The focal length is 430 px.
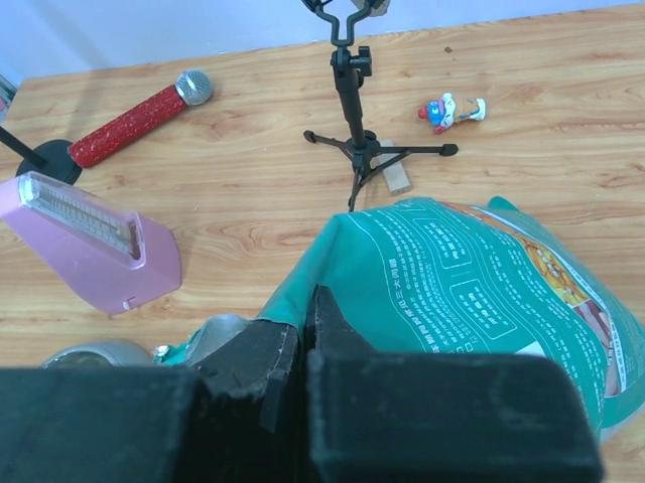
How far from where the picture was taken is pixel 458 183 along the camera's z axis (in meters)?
0.515

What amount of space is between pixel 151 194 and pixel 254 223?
0.172m

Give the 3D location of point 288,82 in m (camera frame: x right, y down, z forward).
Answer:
(-0.051, -0.241, 0.650)

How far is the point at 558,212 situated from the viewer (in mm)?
472

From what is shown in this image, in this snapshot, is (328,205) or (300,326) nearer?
(300,326)

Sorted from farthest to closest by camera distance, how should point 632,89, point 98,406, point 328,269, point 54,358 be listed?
point 632,89
point 54,358
point 328,269
point 98,406

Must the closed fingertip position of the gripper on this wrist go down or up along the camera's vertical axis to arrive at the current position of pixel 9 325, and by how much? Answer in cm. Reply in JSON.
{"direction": "down", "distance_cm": 9.4}

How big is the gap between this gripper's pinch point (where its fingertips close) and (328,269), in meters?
0.011

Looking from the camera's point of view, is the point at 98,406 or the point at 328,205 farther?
the point at 328,205

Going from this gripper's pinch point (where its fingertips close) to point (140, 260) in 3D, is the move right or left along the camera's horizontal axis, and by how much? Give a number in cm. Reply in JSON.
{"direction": "left", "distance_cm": 20.1}

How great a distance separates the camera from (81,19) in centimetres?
67.7

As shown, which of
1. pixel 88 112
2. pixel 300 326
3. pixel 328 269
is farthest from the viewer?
pixel 88 112

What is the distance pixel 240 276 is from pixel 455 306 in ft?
1.289

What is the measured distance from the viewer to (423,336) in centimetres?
15.8

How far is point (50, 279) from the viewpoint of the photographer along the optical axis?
0.587 meters

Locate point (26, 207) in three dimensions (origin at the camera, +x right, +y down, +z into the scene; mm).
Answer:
(-263, -30, 383)

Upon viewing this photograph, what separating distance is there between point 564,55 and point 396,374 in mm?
665

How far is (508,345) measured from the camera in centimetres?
16.0

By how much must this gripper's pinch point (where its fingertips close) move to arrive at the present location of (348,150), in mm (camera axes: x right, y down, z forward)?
(35, -124, 356)

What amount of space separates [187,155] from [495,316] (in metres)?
0.556

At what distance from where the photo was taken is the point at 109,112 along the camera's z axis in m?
0.711

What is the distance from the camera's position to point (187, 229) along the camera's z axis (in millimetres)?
572

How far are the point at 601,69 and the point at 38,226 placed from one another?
666mm

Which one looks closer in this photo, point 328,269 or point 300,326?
point 300,326

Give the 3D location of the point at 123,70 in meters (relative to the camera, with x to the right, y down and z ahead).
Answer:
(-0.347, -0.298, 0.751)

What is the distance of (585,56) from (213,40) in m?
0.542

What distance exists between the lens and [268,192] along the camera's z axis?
1.868 feet
